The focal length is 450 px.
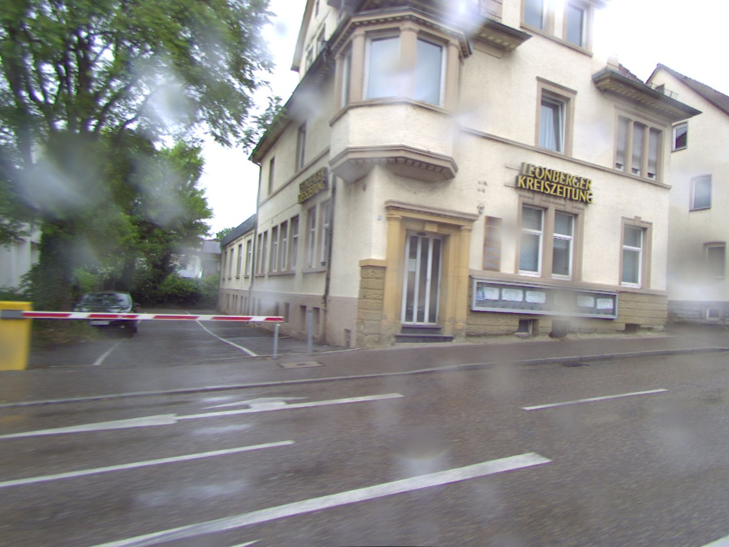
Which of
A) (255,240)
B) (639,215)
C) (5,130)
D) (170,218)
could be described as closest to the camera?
(5,130)

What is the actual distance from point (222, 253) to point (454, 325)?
28.9 meters

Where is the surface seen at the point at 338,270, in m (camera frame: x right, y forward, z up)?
(-0.67, 11.95, 0.09)

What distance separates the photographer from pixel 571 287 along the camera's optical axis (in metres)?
12.8

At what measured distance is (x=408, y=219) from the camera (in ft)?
35.4

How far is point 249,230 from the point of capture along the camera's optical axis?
83.0ft

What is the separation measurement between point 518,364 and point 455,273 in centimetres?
305

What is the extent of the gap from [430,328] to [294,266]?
6.66 meters

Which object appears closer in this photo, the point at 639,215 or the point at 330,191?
the point at 330,191

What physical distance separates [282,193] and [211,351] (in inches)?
428

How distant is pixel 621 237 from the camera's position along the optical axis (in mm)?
14587

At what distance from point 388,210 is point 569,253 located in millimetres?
6411

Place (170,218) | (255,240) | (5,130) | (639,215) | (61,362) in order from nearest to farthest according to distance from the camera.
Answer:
(61,362) < (5,130) < (639,215) < (255,240) < (170,218)

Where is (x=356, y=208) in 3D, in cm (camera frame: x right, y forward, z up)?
(-17, 1110, 154)

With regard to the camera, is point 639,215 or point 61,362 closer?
point 61,362

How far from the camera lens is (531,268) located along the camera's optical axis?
41.5 feet

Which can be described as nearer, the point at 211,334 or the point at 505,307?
the point at 211,334

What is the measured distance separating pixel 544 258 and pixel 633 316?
14.0 ft

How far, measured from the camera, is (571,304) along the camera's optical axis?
12945mm

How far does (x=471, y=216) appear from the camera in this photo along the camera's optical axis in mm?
11310

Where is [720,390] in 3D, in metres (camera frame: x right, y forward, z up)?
(15.43, 18.56, -4.88)

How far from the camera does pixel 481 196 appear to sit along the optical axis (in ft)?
38.4

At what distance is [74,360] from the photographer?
8155 millimetres
